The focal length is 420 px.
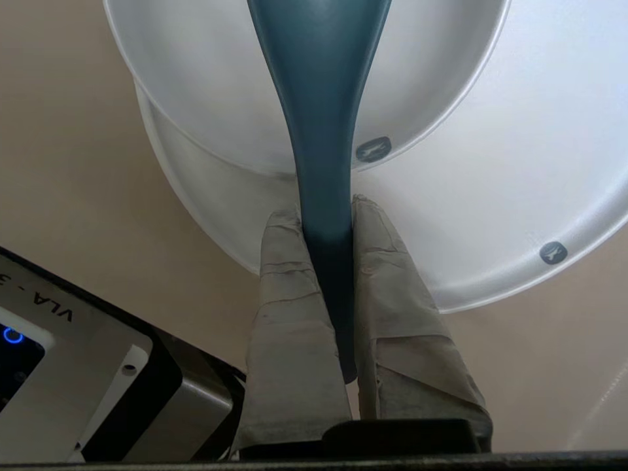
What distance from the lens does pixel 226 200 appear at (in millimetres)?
215

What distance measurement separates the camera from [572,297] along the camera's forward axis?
0.801 ft

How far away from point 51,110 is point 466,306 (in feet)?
0.762

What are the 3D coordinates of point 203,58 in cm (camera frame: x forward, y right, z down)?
(14.8, -3.9, -6.3)

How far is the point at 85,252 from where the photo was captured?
0.235 meters

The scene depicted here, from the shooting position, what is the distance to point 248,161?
0.484ft

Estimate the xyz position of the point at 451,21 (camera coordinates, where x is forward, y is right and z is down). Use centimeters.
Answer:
(13.5, 4.4, -6.8)

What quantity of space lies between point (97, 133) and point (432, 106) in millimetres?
159

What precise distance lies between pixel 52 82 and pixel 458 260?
21.8 cm

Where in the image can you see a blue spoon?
(322, 104)

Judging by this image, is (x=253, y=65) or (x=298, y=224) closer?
(x=298, y=224)

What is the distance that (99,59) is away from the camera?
0.610ft

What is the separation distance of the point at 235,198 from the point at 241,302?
6.9cm

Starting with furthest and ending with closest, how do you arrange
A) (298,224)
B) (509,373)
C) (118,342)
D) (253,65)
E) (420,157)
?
(118,342), (509,373), (420,157), (253,65), (298,224)

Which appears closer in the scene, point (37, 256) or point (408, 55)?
point (408, 55)

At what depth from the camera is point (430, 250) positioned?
22.3 centimetres

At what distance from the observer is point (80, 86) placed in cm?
19.2

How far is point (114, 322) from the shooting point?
343 mm
